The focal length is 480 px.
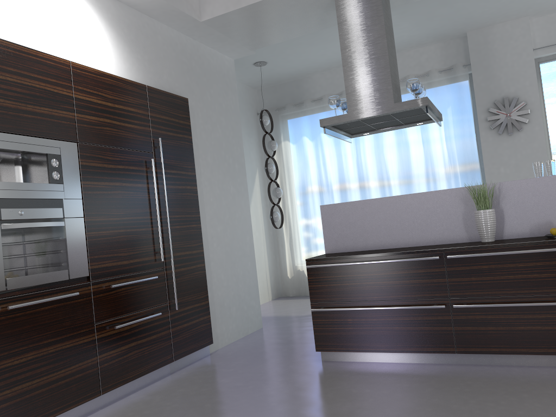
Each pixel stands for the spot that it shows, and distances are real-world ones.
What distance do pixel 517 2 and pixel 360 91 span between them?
9.63ft

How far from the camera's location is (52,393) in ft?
9.98

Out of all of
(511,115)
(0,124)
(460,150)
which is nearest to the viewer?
(0,124)

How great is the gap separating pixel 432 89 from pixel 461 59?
1.82ft

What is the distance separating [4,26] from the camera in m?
3.11

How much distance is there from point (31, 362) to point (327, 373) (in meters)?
2.03

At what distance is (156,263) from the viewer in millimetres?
4042

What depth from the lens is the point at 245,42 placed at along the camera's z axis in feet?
17.4

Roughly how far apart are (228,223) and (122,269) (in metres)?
1.70

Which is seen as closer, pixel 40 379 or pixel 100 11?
pixel 40 379

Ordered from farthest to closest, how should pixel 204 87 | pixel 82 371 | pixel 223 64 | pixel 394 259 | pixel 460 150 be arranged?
1. pixel 460 150
2. pixel 223 64
3. pixel 204 87
4. pixel 394 259
5. pixel 82 371

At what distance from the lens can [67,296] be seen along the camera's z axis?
317cm

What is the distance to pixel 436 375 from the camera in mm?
3334

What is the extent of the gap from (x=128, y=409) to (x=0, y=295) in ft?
3.84

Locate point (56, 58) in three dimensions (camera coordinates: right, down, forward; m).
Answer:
(-1.55, -1.05, 3.37)

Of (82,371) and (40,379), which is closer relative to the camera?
(40,379)

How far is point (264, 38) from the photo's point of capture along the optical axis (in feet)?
17.2

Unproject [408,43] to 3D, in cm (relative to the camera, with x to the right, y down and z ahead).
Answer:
(182, -230, 673)

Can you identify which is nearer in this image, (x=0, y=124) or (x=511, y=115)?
(x=0, y=124)

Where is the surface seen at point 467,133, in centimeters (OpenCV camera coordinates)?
(260, -102, 659)

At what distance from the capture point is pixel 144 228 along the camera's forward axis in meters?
3.96

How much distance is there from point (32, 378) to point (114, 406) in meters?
0.69

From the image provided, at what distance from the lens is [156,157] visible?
13.8ft
